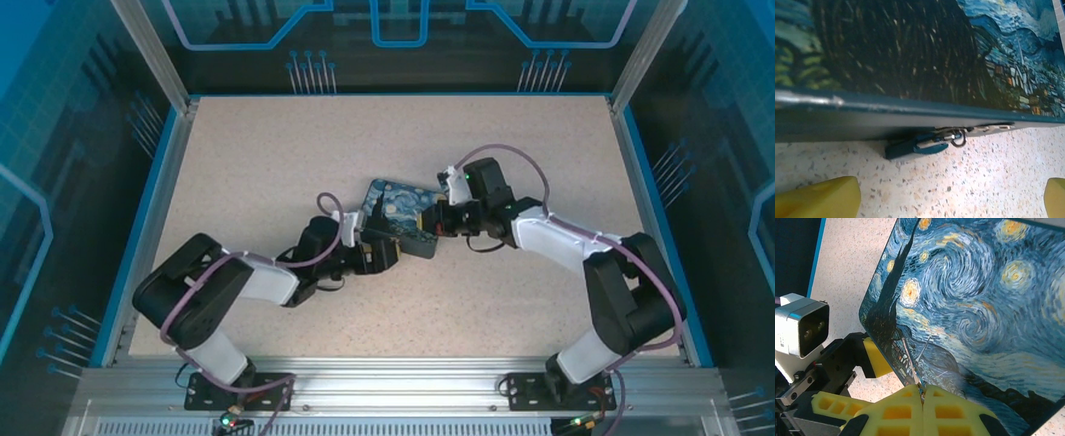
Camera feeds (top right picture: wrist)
1. How far must the arm move sideways so the gripper is aligned with the small blue padlock at x=915, y=145?
Left by 1.7 cm
2. The painted tin at x=937, y=39: lateral and vertical shift needed to align the TCP?
Left by 0.4 cm, up by 6.2 cm
3. how much further does the gripper need to advance to be level with the small blue padlock at x=915, y=145
1.7 cm
4. I'd like the distance from the camera to the painted tin at x=937, y=39.
5.9 cm
5. I'm the arm. In my wrist camera, how far is the small blue padlock at x=915, y=145 above or below where I'm pointing?
Up by 0.9 cm
